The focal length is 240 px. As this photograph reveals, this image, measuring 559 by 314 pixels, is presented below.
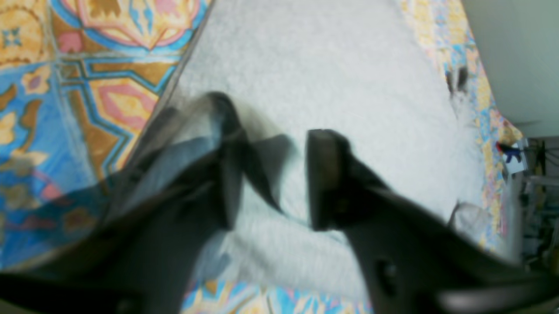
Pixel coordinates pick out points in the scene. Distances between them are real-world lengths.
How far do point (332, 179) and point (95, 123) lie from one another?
0.130 meters

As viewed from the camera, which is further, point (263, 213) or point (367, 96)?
point (367, 96)

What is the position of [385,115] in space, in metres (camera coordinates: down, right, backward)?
(-0.058, 0.135, -0.314)

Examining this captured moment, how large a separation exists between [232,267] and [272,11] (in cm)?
21.3

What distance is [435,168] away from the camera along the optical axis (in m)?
0.414

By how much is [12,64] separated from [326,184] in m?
0.155

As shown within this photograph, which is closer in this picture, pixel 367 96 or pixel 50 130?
pixel 50 130

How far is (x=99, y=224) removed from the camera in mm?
128

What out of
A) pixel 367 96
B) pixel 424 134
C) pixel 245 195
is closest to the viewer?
pixel 245 195

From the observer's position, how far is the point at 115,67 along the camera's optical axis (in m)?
0.134

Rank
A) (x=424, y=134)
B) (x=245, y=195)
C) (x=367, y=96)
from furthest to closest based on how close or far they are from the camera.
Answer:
(x=424, y=134) → (x=367, y=96) → (x=245, y=195)

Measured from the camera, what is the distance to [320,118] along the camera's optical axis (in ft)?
0.778

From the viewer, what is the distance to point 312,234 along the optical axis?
0.733ft

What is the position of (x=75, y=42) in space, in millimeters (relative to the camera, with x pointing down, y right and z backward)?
(-62, -110, -123)

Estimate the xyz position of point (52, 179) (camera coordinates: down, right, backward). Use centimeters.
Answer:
(1.0, -11.6, -11.7)

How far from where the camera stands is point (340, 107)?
0.257 metres

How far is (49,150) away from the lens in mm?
117

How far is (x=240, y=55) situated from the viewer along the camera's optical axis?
7.28 inches

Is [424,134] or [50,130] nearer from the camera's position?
[50,130]

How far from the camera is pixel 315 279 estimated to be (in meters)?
0.222

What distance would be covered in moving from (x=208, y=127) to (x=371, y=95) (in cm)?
21.9

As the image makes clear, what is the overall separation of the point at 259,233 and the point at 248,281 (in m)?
0.036

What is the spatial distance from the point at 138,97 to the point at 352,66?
8.86 inches
